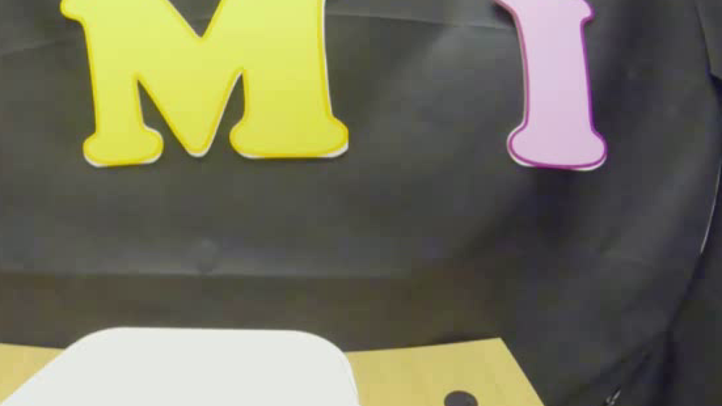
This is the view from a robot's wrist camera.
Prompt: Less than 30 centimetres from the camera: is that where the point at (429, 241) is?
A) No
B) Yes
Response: A)

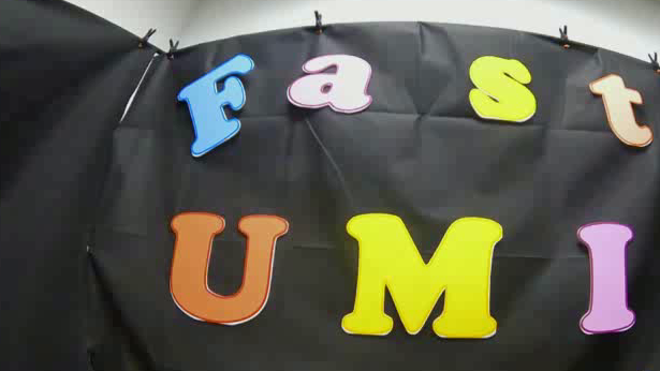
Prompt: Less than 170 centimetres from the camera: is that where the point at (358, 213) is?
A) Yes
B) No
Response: A)

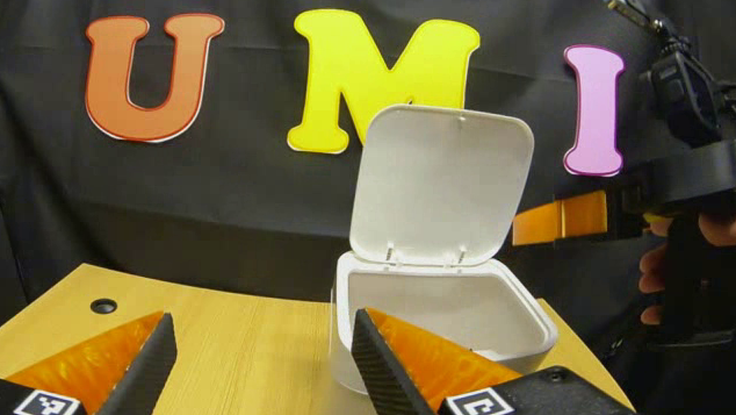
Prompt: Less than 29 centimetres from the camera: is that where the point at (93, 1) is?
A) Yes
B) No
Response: B)

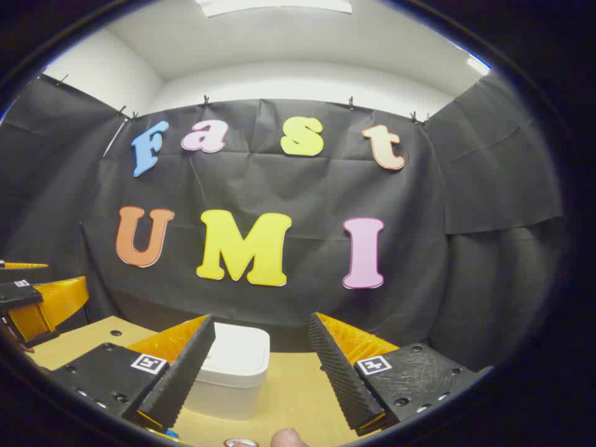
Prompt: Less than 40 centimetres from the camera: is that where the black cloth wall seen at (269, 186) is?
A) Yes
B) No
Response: B)

